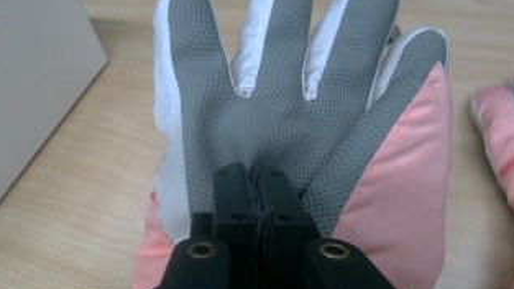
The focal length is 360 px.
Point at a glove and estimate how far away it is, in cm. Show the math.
Position in the image: (329, 109)
Edge pixels: (164, 135), (448, 146)
Size in pixels = √((448 - 164)² + (146 - 135)²) = 284 px
True size ≈ 9.3 cm
Distance = focal length × true size / size in pixels = 360 × 9.3 / 284 = 11.8 cm
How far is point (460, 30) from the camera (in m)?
0.333
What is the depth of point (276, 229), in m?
0.076
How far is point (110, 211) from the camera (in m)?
0.283
